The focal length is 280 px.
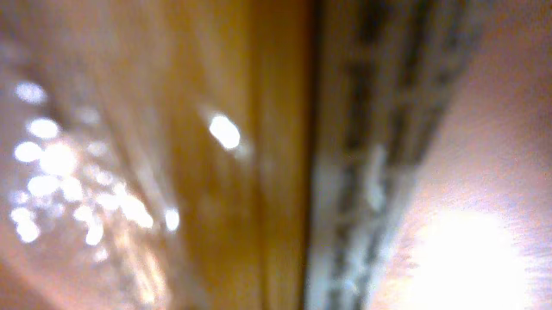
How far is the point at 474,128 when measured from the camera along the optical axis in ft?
0.696

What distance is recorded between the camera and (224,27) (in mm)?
128

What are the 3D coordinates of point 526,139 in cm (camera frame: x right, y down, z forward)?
(19.0, -1.2, 21.2)

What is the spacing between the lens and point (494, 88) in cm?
20.1

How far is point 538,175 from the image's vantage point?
21.8 centimetres

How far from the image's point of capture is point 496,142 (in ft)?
0.703

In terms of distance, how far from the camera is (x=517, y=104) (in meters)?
0.204

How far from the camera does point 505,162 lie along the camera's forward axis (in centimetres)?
21.8

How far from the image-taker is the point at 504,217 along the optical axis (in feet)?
0.755

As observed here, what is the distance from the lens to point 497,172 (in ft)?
0.727
